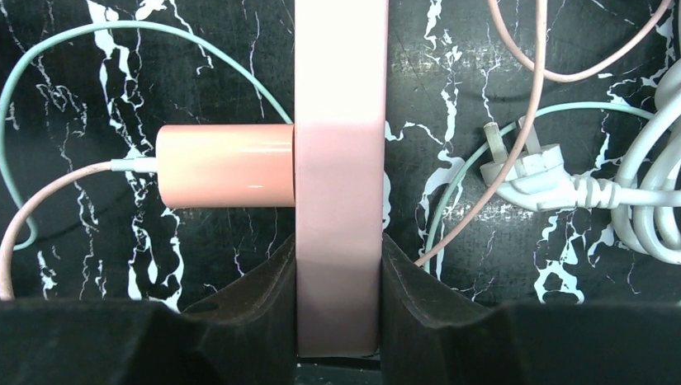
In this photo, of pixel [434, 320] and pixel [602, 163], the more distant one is pixel [602, 163].
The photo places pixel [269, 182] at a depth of 11 cm.
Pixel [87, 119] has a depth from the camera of 21 cm.
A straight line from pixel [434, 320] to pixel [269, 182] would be 7 cm long.
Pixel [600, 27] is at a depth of 17 cm.
